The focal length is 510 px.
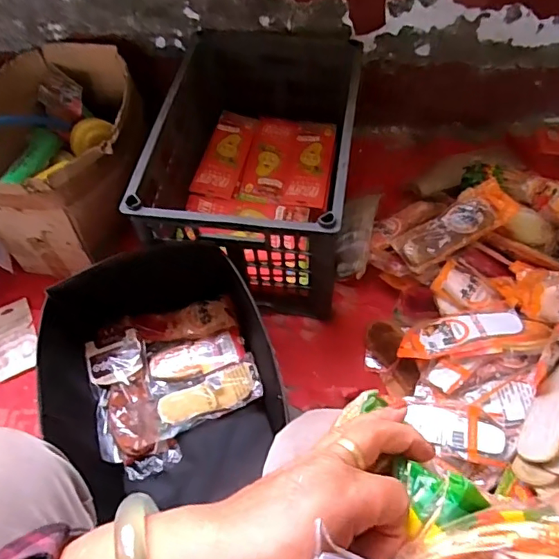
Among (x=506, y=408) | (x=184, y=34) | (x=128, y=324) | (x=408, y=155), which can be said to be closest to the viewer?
(x=506, y=408)

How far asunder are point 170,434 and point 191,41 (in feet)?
2.521

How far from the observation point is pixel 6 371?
93.9cm

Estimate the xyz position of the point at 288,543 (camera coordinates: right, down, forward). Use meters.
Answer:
(0.004, 0.109, 0.210)

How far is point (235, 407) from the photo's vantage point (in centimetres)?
85.0

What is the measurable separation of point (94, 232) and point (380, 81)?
2.343 ft

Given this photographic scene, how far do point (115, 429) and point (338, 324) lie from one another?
431mm

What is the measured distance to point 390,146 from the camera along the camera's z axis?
129.3cm

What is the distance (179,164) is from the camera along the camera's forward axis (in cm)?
98.4

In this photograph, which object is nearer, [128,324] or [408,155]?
[128,324]

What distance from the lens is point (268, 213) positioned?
1020 mm

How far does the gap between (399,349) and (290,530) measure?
2.258 ft

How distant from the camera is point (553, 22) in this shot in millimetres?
1067

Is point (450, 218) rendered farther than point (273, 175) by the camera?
No

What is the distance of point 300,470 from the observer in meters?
0.241

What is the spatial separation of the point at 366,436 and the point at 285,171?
873 mm

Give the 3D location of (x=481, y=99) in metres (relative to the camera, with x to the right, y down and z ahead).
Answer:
(0.491, -0.438, 1.230)

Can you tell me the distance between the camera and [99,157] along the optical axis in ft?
2.851

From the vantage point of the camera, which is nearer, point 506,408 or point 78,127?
point 506,408

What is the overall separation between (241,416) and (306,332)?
0.201 metres

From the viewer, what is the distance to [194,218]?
797 millimetres

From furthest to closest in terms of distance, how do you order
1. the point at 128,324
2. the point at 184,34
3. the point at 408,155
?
the point at 408,155, the point at 184,34, the point at 128,324

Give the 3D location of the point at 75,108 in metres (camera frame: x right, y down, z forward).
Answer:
(-0.415, -0.346, 1.029)
